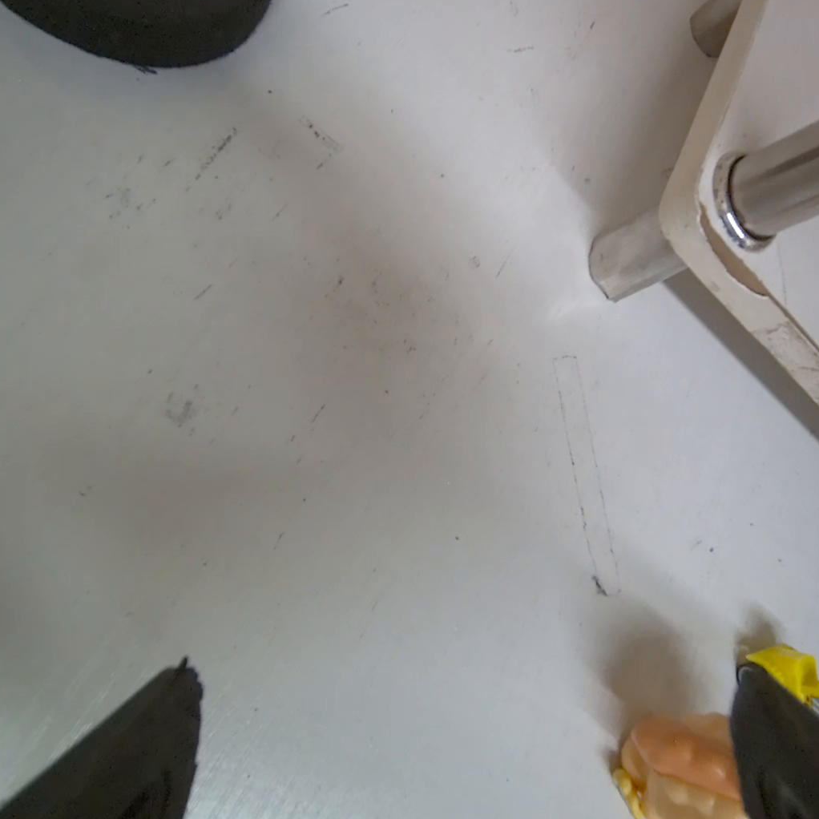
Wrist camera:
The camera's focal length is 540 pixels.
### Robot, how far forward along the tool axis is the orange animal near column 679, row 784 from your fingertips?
~3.6 centimetres

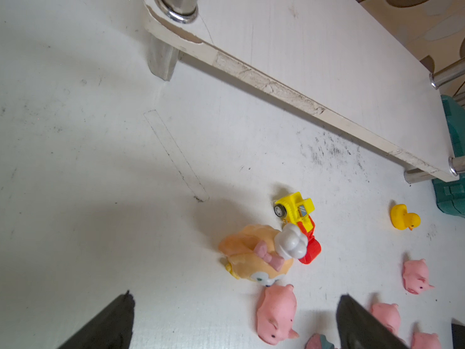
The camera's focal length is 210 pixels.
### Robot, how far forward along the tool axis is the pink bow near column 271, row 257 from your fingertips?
~4.6 centimetres

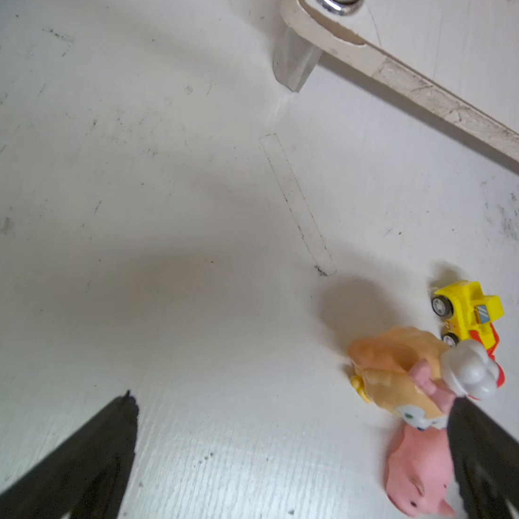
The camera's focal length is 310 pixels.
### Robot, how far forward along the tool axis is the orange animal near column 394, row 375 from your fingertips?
~3.9 centimetres

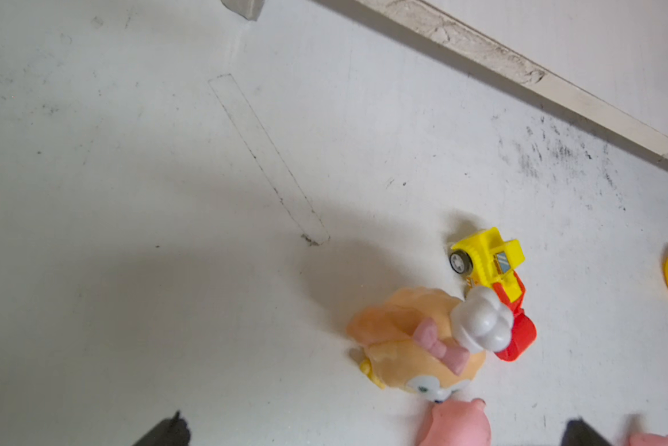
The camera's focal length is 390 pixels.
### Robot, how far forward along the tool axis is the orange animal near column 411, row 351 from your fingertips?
~4.7 centimetres

